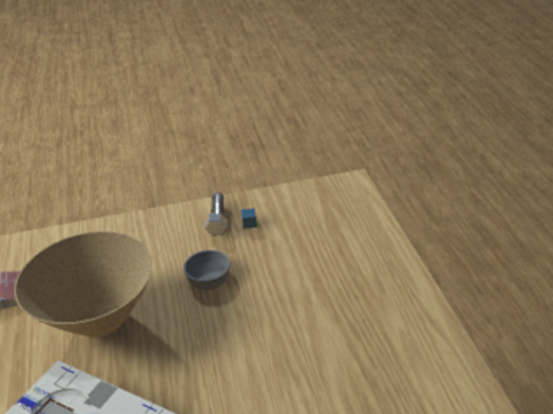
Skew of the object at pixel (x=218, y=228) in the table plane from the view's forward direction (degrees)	1
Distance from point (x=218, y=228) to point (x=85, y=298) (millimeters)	177
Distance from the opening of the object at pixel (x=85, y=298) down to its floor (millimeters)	67
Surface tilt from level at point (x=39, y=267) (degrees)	63
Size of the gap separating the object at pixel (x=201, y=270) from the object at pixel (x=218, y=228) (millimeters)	43
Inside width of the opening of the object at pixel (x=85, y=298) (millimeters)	131
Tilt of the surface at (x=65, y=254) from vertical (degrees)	28
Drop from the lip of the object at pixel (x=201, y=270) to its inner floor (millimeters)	15
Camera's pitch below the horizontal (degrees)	37
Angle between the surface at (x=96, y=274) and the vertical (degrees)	34
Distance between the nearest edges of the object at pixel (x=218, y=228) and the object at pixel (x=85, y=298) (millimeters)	114
